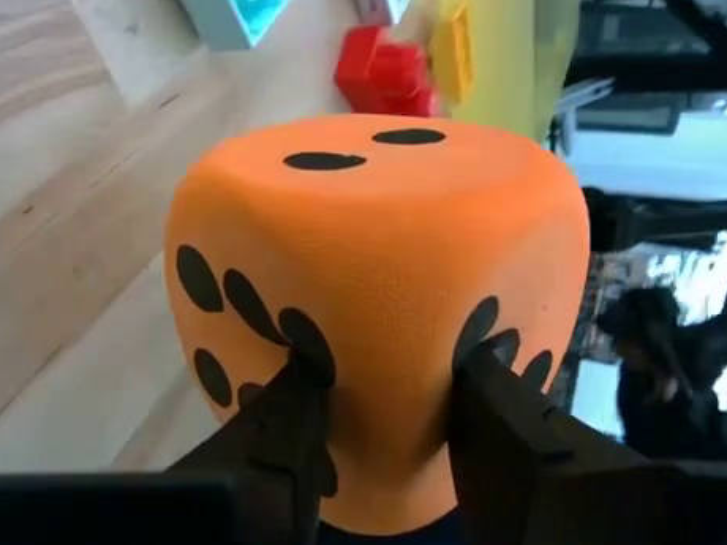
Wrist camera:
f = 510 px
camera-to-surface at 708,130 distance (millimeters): 3091
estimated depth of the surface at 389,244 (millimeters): 81
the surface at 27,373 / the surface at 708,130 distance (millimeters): 3721
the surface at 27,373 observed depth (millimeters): 137
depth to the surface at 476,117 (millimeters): 432
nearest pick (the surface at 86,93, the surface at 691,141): surface at 86,93
